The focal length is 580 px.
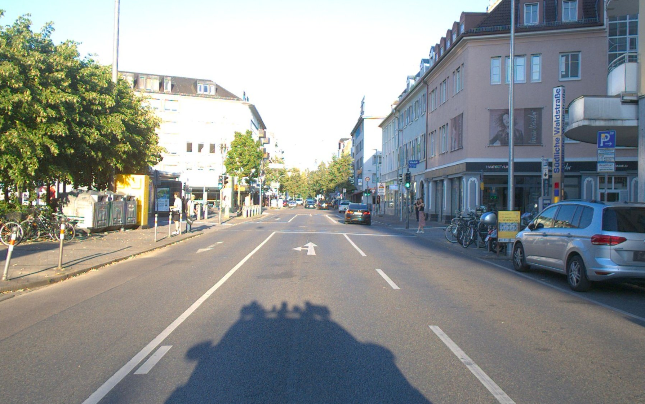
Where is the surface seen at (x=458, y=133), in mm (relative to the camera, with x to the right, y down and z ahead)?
(8788, -4205, 37495)

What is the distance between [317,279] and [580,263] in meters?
4.88

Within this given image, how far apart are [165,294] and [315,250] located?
26.3 ft

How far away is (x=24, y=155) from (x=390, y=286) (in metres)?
13.5

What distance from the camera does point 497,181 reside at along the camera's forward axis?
40514mm

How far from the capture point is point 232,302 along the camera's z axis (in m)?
8.52

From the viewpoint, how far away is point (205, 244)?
2004 cm

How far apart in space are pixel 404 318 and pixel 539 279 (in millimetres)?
5496

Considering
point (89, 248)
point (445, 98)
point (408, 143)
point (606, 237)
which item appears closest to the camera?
point (606, 237)

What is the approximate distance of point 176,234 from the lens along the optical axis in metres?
23.7

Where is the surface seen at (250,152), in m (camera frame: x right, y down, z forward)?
(-6.53, -4.25, 52.43)

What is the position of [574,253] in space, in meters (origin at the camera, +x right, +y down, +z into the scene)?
(4.76, 0.92, 11.00)

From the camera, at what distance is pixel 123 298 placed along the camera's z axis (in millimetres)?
9076

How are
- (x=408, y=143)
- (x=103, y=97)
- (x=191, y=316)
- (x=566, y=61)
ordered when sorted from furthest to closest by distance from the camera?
(x=408, y=143) → (x=566, y=61) → (x=103, y=97) → (x=191, y=316)

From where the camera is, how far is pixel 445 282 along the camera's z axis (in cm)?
1089

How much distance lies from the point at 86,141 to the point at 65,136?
106cm

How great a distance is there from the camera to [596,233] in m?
10.4

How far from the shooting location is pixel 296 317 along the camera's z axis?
290 inches

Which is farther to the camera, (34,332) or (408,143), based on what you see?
(408,143)

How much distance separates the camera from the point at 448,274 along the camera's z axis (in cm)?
1209

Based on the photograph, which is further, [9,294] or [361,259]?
[361,259]

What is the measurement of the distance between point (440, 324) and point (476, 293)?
277cm

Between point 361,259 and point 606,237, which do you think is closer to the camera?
point 606,237
